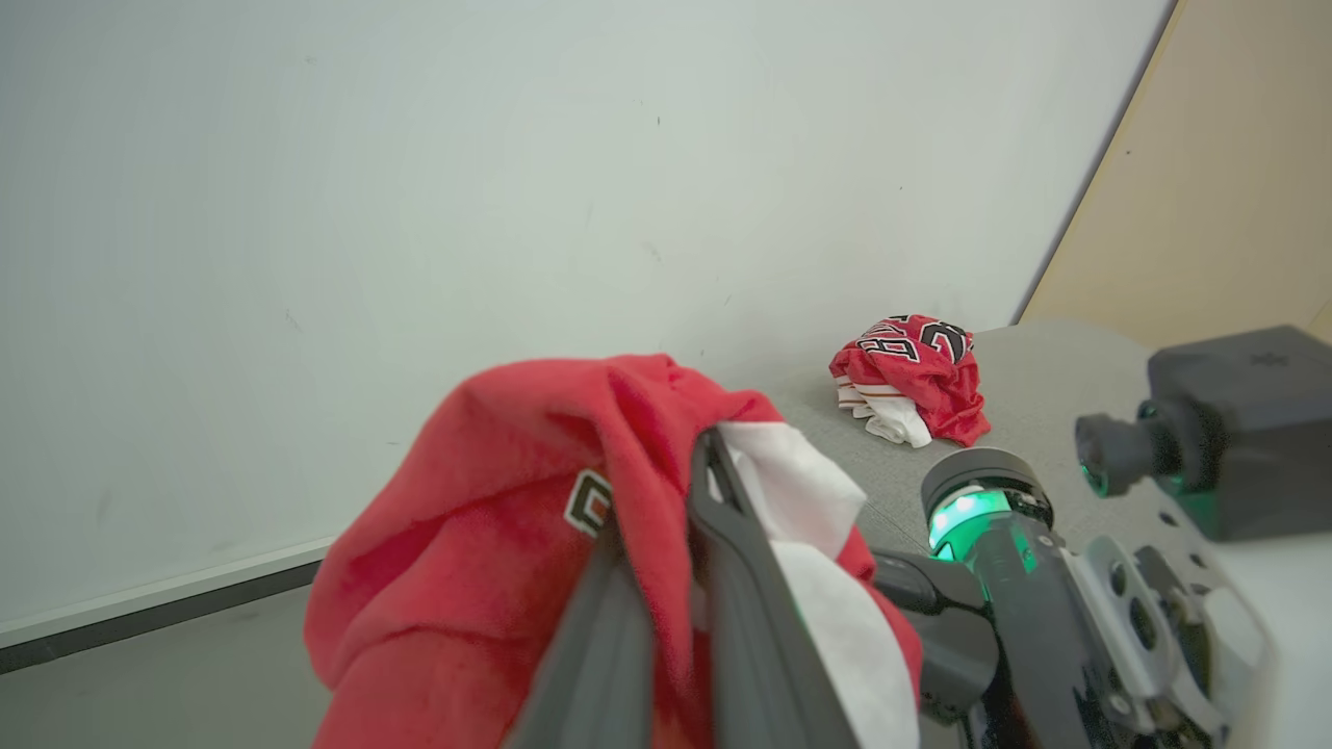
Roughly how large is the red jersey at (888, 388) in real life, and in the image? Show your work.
True span ≈ 15.1 cm
Edges: (838, 398), (978, 372)
Apparent span = √((978 − 838)² + (398 − 372)²) = 142 px
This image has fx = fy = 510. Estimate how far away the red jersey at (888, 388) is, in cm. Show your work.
Depth = focal length × true span / apparent span = 510 × 15.1 / 142 = 54.2 cm
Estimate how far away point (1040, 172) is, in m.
1.20
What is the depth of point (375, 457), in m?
0.63
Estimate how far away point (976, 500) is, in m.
0.17
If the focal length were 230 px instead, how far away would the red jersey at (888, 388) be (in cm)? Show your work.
Depth = focal length × true span / apparent span = 230 × 15.1 / 142 = 24.5 cm
